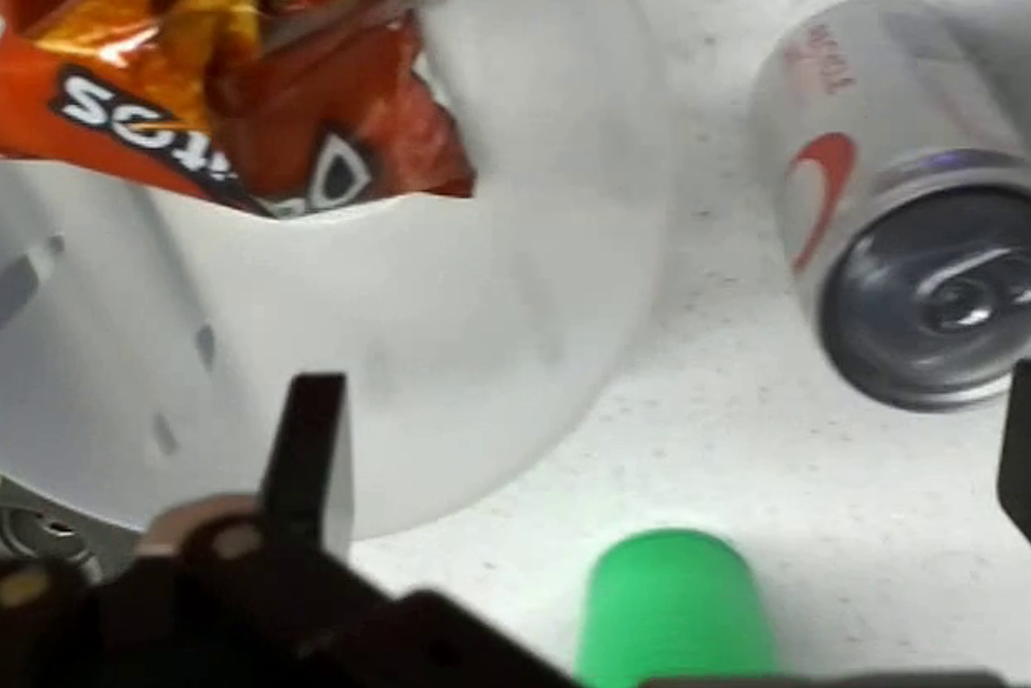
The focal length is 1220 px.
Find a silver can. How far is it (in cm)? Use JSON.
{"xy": [930, 219], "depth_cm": 23.1}
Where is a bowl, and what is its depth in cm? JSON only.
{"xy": [85, 314], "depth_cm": 33.8}
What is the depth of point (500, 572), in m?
0.427
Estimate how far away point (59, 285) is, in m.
0.335
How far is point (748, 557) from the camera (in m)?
0.414
